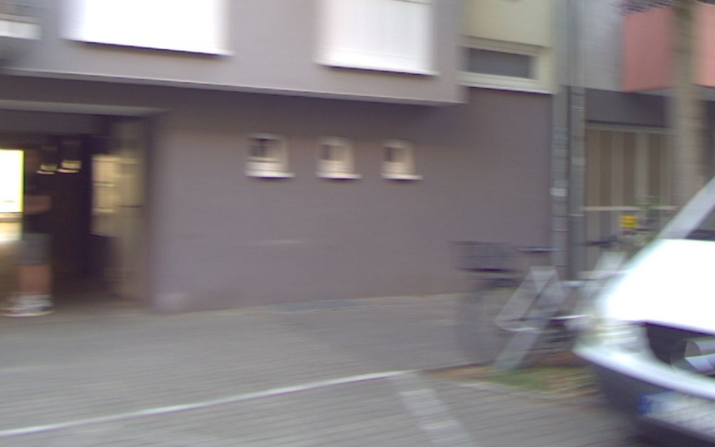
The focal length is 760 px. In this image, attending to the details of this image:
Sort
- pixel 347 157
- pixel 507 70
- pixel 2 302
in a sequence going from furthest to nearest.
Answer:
pixel 507 70 > pixel 347 157 > pixel 2 302

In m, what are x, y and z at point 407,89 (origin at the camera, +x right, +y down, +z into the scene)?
(0.58, -1.50, 8.77)

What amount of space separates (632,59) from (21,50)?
8419 mm

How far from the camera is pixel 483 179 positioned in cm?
1018

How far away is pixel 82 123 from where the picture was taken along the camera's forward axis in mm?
11662

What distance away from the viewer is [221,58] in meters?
7.60

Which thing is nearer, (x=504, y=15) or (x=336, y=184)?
(x=336, y=184)

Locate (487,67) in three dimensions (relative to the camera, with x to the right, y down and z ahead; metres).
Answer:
(1.78, -2.07, 10.35)

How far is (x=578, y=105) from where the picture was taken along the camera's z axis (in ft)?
36.2

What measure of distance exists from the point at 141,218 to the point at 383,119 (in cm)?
306

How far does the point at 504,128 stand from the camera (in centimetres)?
1024

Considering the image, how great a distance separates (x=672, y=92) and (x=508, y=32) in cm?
402

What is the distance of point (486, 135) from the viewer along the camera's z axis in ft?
33.2

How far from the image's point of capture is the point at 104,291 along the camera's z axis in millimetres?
9328

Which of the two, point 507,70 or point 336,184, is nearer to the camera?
point 336,184

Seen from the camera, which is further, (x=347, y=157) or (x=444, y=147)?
(x=444, y=147)

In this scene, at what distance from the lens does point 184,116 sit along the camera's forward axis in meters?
7.94

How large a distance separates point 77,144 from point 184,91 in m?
4.77

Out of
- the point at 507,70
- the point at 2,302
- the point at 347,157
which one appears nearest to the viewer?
the point at 2,302

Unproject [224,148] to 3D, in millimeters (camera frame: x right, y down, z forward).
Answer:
(-1452, -785, 8174)

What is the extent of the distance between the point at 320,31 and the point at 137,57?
2.14 metres

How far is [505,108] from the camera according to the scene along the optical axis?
10.3 meters

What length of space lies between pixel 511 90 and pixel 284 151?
3.57m
